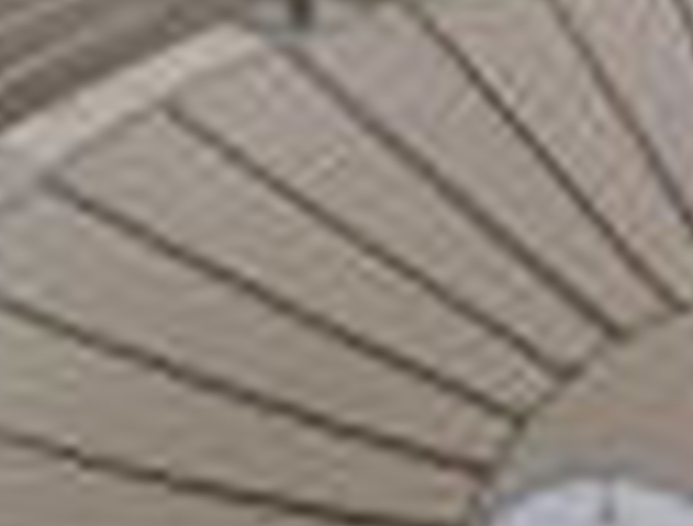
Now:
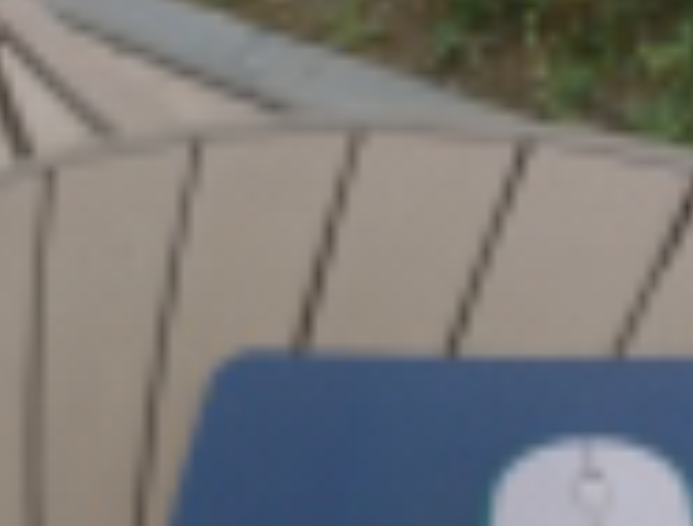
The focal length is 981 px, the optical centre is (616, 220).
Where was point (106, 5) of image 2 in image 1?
hidden
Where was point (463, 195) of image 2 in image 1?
out of view
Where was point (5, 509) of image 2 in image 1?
[617, 144]
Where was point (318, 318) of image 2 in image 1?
out of view
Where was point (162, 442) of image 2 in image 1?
out of view
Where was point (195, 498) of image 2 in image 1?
out of view
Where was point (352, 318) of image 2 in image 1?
out of view
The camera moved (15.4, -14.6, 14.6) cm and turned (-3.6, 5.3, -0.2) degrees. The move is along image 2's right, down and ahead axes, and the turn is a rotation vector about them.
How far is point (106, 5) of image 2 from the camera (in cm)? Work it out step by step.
In image 1: hidden, so can't triangulate
Estimated depth ≈ 181.4 cm
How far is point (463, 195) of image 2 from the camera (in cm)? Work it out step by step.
In image 1: out of view, so can't triangulate
Estimated depth ≈ 36.3 cm
